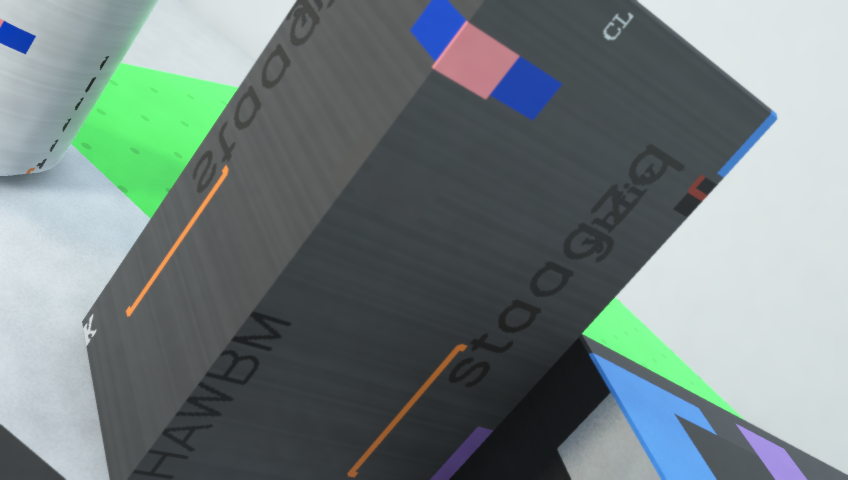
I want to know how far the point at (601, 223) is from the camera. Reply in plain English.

Roughly 220 mm.

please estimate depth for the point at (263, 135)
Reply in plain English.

Approximately 214 mm.

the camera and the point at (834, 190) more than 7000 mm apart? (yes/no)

No

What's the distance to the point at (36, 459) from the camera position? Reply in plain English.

That's 176 mm.

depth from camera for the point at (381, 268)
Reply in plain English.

201 mm.

